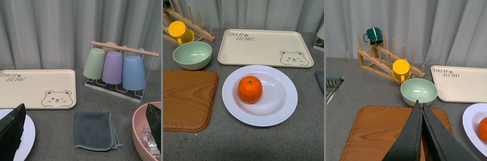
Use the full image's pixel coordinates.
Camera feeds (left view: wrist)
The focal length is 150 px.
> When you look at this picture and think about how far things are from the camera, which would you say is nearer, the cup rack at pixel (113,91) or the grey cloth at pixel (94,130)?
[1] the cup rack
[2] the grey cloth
2
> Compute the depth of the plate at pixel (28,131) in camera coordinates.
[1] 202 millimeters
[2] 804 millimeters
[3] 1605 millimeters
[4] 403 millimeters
4
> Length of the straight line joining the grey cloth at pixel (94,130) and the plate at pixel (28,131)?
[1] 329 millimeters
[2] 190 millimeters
2
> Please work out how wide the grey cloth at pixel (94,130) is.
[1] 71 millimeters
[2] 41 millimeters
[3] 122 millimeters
3
